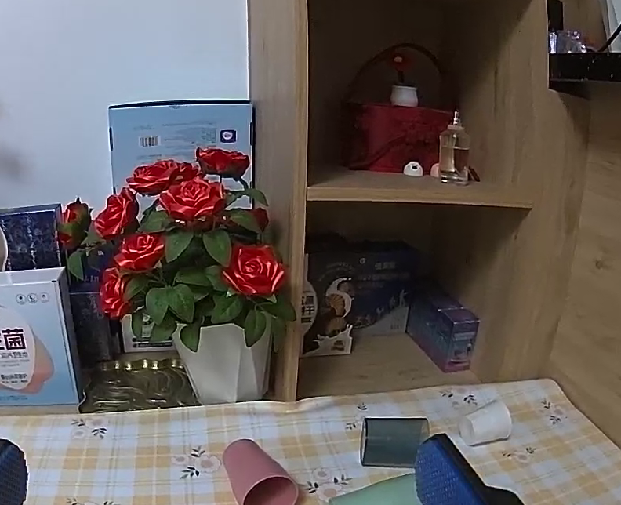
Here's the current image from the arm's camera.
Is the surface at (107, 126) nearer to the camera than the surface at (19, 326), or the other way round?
surface at (19, 326)
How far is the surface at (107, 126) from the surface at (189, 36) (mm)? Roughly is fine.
253
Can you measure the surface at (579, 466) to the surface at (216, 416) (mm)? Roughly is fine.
602
